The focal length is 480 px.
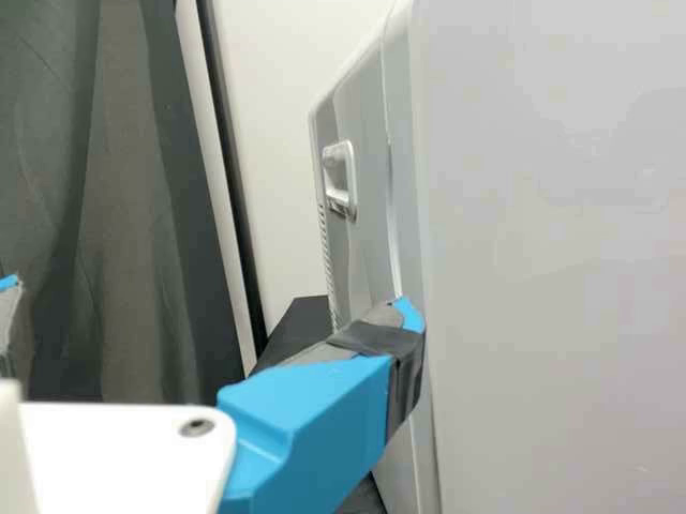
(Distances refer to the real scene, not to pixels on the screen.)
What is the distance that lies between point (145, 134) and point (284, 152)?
220 millimetres

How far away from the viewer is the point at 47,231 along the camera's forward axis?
0.700 metres

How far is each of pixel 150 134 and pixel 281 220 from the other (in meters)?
0.245

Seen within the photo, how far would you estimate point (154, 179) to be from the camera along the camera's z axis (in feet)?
2.217

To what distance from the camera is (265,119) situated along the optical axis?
0.789 m

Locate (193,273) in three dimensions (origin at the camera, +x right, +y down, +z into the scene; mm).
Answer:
(-218, 22, 712)

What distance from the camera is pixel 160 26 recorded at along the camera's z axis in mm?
652

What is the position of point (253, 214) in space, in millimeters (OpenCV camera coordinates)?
(-149, -76, 817)

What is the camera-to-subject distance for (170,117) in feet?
2.206

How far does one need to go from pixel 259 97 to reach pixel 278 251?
0.254m

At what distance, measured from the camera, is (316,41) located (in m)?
0.766

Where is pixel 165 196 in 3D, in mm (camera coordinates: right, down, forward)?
(-246, -88, 679)

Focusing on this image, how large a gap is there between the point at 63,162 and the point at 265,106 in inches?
12.06

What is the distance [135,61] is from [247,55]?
0.607 feet

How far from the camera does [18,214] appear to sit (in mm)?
699

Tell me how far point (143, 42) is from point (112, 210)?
23.3 cm

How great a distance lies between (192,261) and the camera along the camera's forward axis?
710mm

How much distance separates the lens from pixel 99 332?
0.724 m
